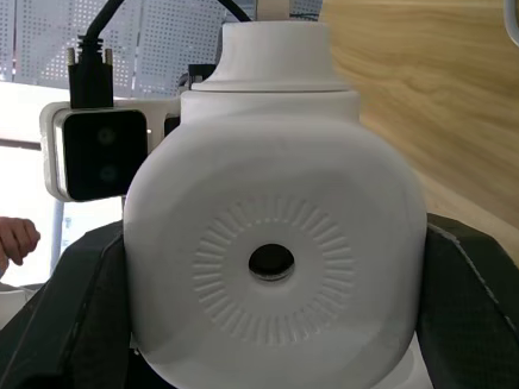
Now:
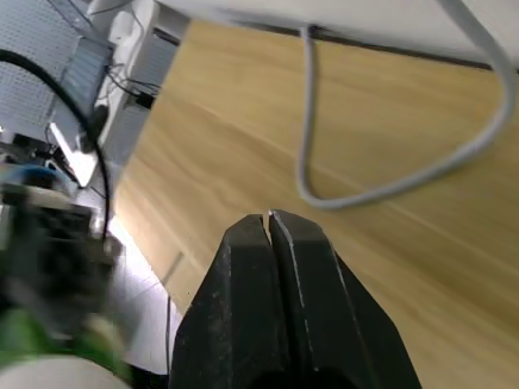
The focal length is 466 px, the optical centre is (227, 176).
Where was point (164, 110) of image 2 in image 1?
[329, 21]
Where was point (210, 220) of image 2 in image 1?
[406, 114]
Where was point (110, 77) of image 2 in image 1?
hidden
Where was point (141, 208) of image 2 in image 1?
hidden
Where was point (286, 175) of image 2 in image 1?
[490, 31]
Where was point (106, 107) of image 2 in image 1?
hidden
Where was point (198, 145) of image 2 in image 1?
[375, 44]
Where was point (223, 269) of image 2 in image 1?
on the gripper
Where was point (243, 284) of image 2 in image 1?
on the gripper
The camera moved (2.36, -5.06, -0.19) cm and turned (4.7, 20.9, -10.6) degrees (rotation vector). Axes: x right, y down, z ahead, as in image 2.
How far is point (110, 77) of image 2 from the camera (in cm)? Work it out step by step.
In image 1: hidden, so can't triangulate
Depth by eye: about 91.3 cm
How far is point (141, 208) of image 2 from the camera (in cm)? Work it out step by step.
In image 1: hidden, so can't triangulate
Depth by eye: about 60.9 cm
